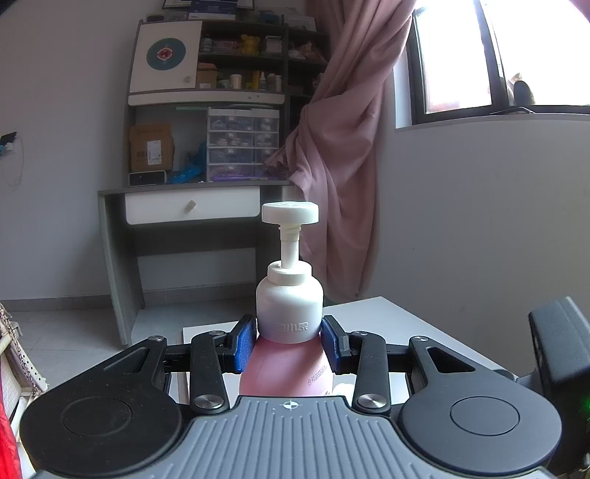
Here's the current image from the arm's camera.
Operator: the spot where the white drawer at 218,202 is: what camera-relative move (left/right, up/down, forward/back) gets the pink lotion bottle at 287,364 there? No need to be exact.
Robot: Left by 30 cm, up by 26 cm, forward by 108 cm.
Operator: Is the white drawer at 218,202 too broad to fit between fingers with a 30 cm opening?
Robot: No.
